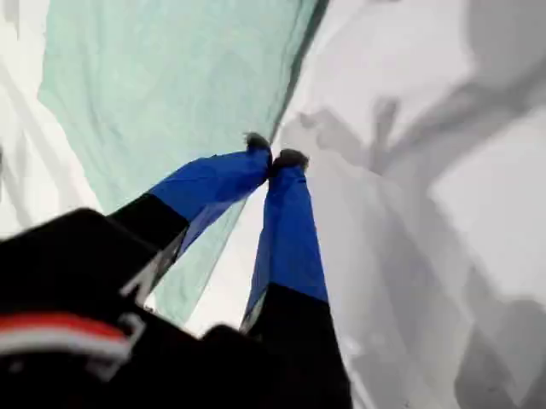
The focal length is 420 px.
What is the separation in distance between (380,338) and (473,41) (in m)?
0.116

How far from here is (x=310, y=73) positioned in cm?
15.5

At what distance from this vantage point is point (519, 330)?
5.30 inches

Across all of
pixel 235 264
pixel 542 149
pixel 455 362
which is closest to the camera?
pixel 542 149

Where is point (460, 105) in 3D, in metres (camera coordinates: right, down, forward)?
(0.056, -0.029, 0.123)

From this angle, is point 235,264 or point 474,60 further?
point 235,264

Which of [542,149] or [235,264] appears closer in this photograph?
[542,149]

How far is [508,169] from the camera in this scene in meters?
0.121

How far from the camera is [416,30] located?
0.124 meters

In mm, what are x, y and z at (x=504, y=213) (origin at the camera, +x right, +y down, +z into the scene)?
(70, 3, 126)

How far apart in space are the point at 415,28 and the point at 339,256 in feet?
0.295

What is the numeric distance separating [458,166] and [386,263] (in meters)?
0.048

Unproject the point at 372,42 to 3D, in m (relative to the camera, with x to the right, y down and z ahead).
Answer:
(0.033, -0.052, 0.134)

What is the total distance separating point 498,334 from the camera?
0.140m

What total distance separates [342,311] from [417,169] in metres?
0.075

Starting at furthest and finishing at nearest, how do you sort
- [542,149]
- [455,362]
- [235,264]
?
[235,264]
[455,362]
[542,149]

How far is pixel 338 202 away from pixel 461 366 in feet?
0.243

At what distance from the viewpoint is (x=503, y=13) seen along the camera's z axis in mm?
108

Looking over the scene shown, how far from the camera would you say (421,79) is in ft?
0.421

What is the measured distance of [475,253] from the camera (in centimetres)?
13.5

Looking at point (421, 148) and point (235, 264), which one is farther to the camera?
point (235, 264)

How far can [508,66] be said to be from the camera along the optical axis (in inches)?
4.41

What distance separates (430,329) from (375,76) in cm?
9.4
